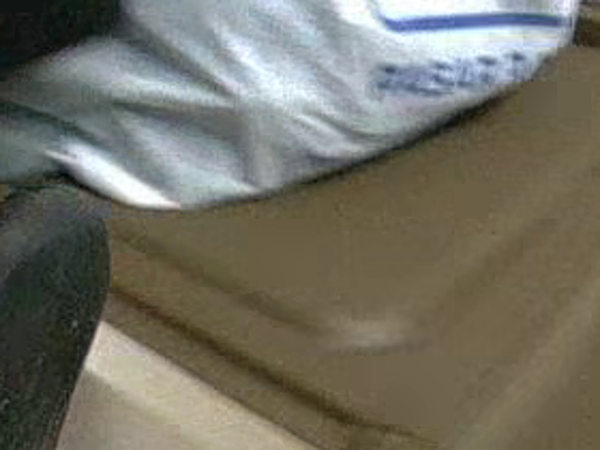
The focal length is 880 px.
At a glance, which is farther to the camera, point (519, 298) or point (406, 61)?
point (406, 61)

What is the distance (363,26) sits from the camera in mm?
320

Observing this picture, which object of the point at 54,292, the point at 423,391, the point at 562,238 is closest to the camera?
the point at 54,292

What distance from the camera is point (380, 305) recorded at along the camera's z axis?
0.26m

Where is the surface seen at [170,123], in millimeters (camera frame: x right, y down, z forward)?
(-46, -37, 311)

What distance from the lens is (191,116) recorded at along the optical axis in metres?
0.31

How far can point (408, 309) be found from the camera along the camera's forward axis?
259mm

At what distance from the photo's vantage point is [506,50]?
0.38 metres

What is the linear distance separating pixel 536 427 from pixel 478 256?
0.06 meters

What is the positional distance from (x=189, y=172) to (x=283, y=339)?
3.69 inches

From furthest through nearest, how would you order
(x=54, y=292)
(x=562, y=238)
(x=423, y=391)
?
(x=562, y=238) → (x=423, y=391) → (x=54, y=292)

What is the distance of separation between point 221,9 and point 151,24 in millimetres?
25

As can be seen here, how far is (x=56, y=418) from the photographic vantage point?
89 millimetres

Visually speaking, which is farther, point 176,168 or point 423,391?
point 176,168

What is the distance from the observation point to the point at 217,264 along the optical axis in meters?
0.29

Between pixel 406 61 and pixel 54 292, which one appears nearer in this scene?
pixel 54 292

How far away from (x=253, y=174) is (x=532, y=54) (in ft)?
0.49

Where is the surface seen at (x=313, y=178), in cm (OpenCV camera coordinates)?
(0.6, -1.8, 34.3)

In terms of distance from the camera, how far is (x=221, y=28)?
299 millimetres

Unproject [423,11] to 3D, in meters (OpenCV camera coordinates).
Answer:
(0.049, -0.084, 0.340)

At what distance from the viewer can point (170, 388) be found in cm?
23.9

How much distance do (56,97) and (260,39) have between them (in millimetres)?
74
